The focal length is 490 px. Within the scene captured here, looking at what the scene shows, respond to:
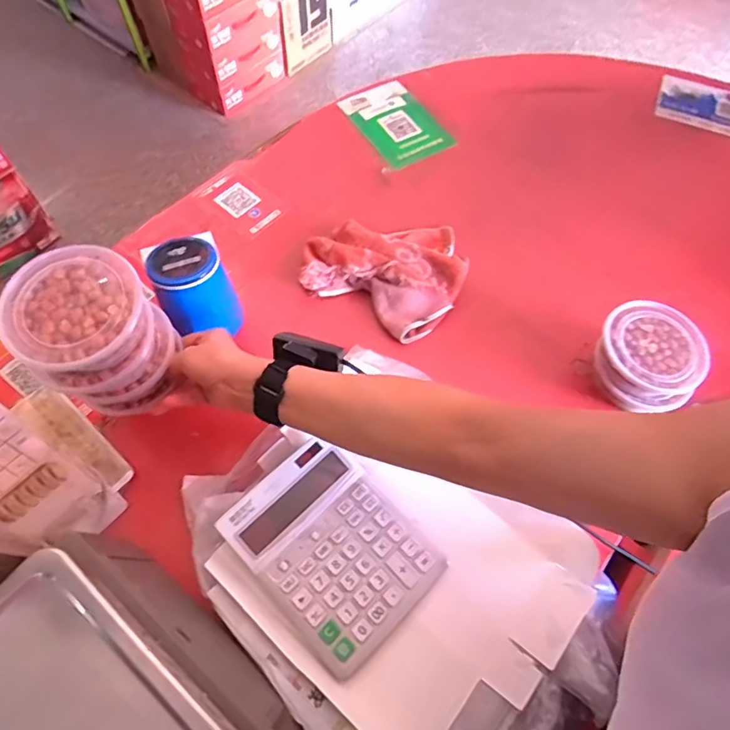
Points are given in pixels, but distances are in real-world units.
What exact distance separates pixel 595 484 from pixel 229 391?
0.31 m

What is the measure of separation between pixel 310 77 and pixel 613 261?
163.6cm

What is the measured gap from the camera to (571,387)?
621 millimetres

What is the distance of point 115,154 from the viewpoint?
1910 millimetres

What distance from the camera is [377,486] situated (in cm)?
52.3

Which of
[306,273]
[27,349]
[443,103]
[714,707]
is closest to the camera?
[714,707]

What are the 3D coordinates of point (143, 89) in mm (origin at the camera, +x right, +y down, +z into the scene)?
(-912, -1136, 2033)

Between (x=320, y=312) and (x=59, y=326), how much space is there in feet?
1.00

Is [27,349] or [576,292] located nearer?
[27,349]

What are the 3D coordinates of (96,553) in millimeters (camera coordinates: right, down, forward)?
(-202, 142, 372)

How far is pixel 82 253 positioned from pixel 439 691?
502 mm

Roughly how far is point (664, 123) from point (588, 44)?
1805mm

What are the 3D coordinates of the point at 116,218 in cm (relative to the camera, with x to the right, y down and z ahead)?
(-84.0, -49.7, 167.0)

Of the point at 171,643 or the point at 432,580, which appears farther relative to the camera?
the point at 432,580

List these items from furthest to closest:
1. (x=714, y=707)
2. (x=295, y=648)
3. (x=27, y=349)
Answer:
(x=295, y=648)
(x=27, y=349)
(x=714, y=707)

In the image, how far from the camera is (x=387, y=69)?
203.3 centimetres

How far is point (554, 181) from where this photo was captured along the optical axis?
33.60 inches

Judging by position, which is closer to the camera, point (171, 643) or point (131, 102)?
point (171, 643)

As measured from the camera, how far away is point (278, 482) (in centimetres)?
49.9

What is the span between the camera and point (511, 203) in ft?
2.80

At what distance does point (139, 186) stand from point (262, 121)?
559mm

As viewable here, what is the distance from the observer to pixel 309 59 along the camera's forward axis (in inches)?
79.46

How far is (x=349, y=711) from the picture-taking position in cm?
43.2
